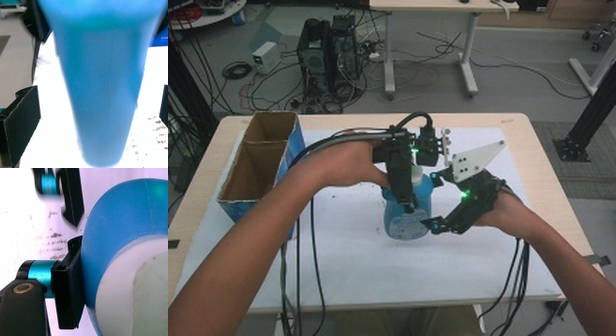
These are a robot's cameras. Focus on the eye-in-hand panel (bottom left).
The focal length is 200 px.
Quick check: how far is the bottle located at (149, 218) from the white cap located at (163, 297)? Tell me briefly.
Just about 33 millimetres.
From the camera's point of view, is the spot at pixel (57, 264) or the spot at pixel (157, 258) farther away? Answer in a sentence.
The more distant is the spot at pixel (57, 264).
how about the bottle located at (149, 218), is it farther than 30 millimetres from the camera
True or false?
True
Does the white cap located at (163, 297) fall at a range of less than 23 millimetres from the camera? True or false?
False
